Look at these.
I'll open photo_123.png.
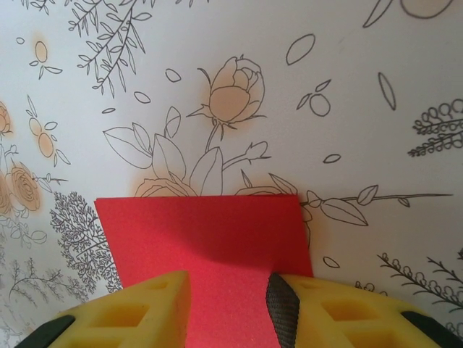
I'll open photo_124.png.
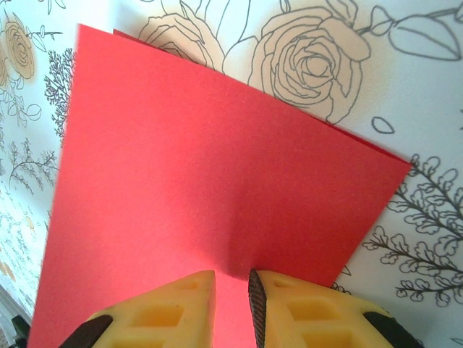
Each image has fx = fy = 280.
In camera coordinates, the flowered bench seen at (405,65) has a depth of 0.051 meters.
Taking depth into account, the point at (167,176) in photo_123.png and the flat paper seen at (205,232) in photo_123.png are 0.024 meters apart.
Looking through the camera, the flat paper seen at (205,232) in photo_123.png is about 0.098 meters away.
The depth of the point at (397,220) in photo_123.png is 0.067 meters.
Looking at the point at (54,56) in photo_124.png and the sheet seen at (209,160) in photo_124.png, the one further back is the point at (54,56) in photo_124.png.
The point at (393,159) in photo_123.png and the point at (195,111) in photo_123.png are 0.055 meters apart.
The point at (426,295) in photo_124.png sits 0.062 meters from the camera.
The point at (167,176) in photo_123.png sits 0.101 meters from the camera.
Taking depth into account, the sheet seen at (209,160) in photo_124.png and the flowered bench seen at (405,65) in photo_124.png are 0.052 meters apart.
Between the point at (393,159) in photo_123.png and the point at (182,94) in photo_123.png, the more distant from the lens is the point at (182,94) in photo_123.png.
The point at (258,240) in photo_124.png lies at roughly 0.083 meters from the camera.
